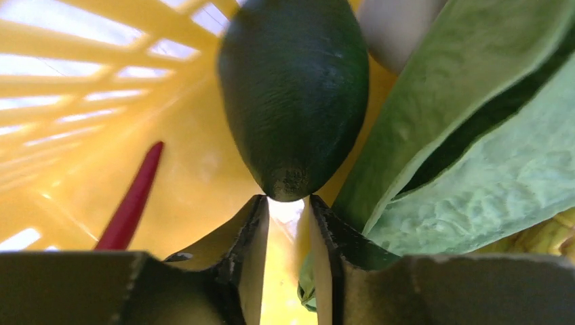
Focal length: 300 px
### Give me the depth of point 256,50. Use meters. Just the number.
0.106

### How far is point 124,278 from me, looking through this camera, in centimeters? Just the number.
3.1

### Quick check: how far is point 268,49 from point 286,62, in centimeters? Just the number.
0.8

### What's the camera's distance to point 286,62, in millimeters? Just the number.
103

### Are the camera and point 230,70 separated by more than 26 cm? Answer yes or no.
no

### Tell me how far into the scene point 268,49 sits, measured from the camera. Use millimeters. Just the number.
105

